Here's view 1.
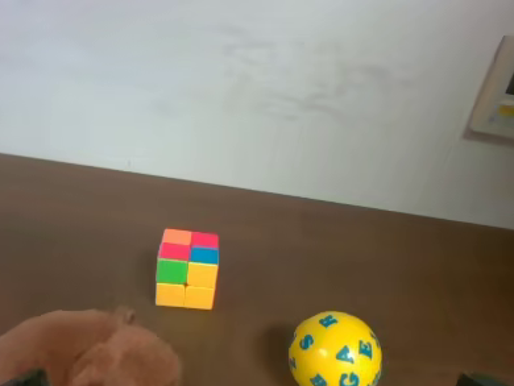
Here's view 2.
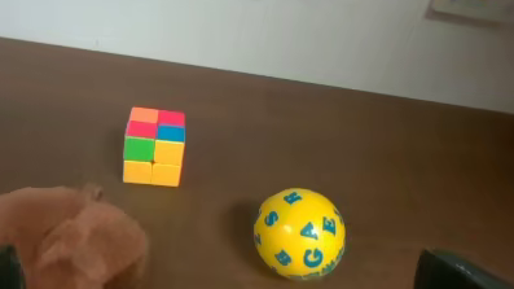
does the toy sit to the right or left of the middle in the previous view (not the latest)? left
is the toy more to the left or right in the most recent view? left
